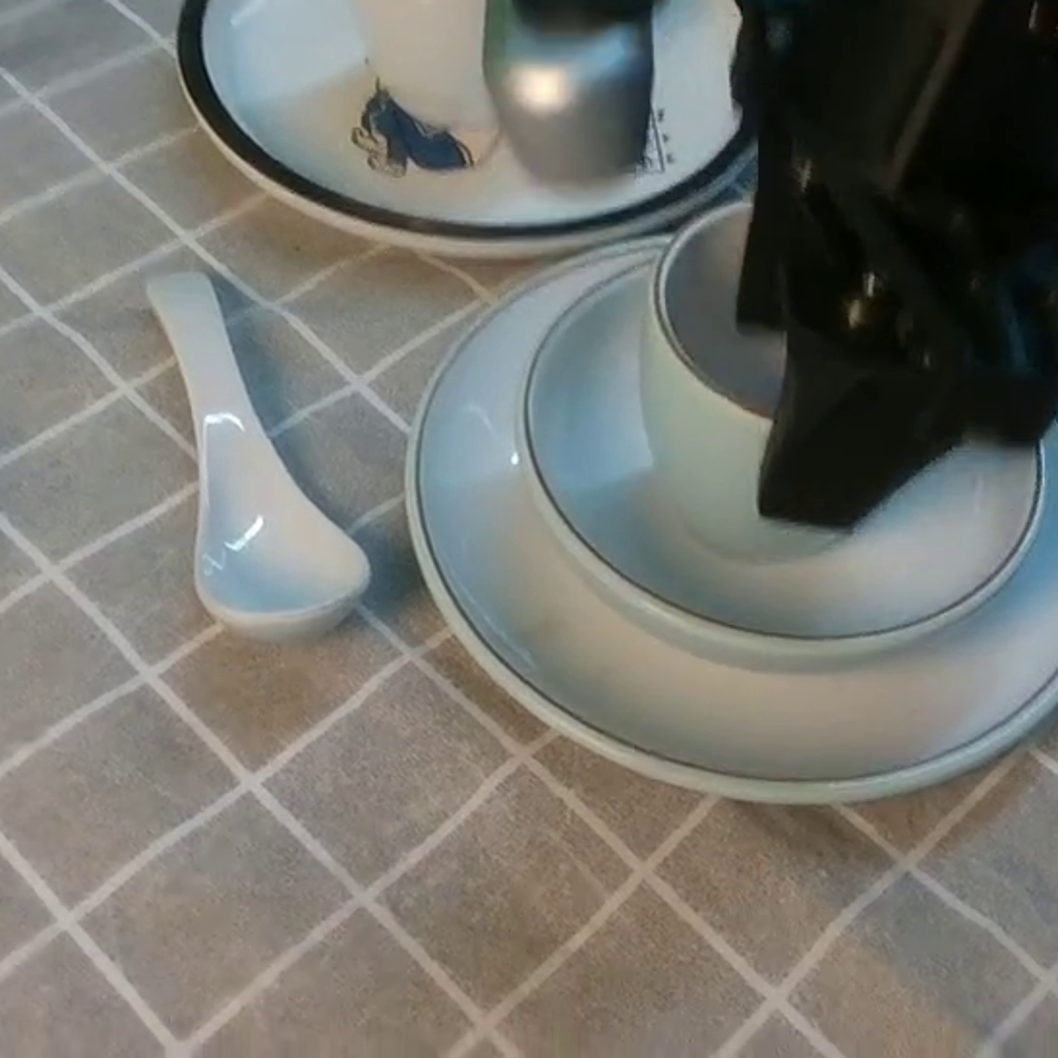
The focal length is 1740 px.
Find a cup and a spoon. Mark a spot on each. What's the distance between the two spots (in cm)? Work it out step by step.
Cup: at (706, 368), depth ≈ 38.1 cm
Spoon: at (277, 558), depth ≈ 43.1 cm
Gap in the image plane ≈ 11.4 cm
Depth gap = 43.1 - 38.1 = 5.0 cm
Distance = √(gap in the image plane² + depth gap²) = √(11.4² + 5.0²) = 12.4 cm
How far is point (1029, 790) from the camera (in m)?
0.419
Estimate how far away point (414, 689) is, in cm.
41.5
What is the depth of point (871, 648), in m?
0.392
